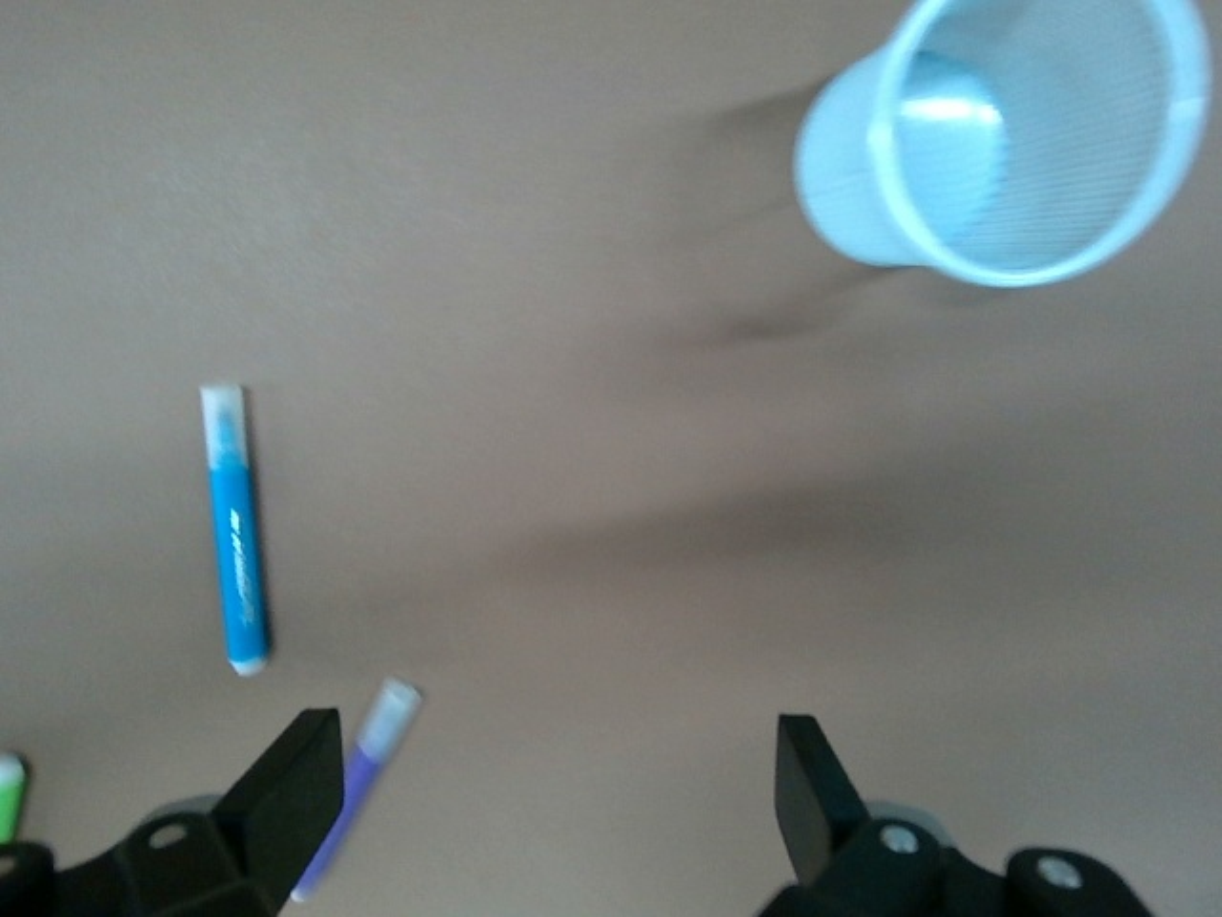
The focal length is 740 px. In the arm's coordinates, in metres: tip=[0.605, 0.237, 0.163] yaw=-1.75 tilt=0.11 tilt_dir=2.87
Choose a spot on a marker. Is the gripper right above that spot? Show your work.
Marker: at (222, 400)
Going straight down, the gripper lands at: (591, 507)
Error right in the picture ≈ -0.157 m
Error up in the picture ≈ 0.052 m
Picture right, in the arm's axes = (cos(yaw), sin(yaw)) = (cos(-1.75), sin(-1.75)) = (-0.178, -0.984)
Picture up, in the arm's axes = (-sin(yaw), cos(yaw)) = (0.984, -0.178)
Move = error right * picture right + error up * picture up = -0.157 * (-0.178, -0.984) + 0.052 * (0.984, -0.178) = (0.079, 0.145) m
Goal = tip + move = (0.605, 0.237) + (0.079, 0.145) = (0.684, 0.382) m
Length of the move = sqrt(0.079^2 + 0.145^2) = 0.165 m
Lined up (within 0.02 m)? 0.165 >= 0.02, so no
